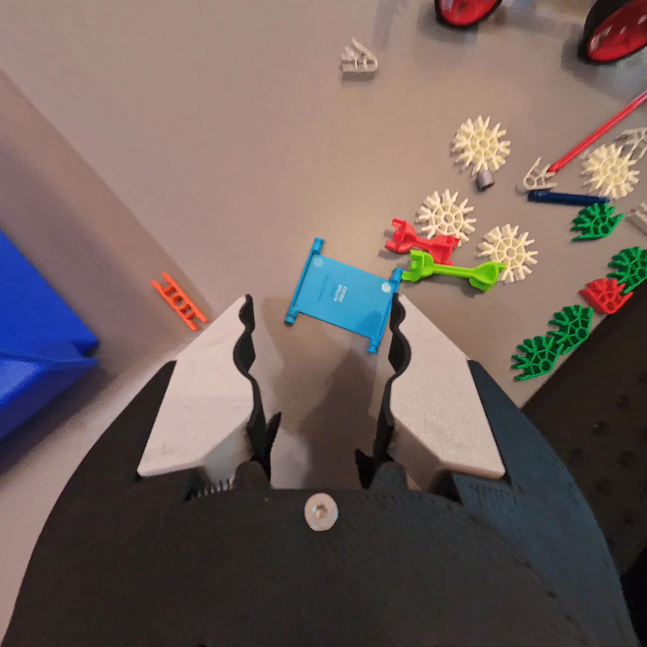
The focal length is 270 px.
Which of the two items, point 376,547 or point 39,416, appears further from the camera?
point 39,416

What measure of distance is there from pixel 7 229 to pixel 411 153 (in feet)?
0.812

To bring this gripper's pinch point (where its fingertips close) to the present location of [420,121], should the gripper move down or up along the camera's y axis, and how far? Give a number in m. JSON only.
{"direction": "up", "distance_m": 0.120}

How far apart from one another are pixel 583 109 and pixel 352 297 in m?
0.218

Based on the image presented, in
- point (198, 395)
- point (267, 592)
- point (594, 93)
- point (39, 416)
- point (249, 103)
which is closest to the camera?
point (267, 592)

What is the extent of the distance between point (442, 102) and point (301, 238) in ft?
0.451

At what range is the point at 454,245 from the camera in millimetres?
169

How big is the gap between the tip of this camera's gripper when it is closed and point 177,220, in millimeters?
101

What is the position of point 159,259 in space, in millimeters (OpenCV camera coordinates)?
(-98, -38, 162)

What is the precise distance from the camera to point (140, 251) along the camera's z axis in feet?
0.527

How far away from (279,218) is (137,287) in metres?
0.093

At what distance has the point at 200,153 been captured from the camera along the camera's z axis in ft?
0.551

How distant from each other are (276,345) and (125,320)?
8.8 cm

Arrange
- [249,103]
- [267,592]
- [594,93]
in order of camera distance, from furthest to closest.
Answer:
[594,93] > [249,103] > [267,592]

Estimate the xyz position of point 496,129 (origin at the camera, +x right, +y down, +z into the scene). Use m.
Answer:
(0.115, -0.129, 0.181)

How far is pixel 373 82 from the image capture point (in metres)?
0.182

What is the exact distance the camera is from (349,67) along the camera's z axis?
17.6cm

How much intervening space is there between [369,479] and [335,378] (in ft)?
0.207

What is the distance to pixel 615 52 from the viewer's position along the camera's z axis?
190 millimetres

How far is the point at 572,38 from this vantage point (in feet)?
0.648

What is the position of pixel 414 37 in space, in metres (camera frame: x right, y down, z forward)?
(0.062, -0.196, 0.186)

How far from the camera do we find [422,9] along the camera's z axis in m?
0.188

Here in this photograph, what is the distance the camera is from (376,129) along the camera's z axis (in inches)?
7.07

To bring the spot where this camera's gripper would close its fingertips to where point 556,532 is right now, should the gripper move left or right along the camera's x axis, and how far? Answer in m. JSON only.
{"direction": "right", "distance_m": 0.043}

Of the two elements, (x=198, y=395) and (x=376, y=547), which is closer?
(x=376, y=547)

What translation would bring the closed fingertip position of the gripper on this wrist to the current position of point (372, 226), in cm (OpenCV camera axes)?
(3.1, -4.7, 2.3)
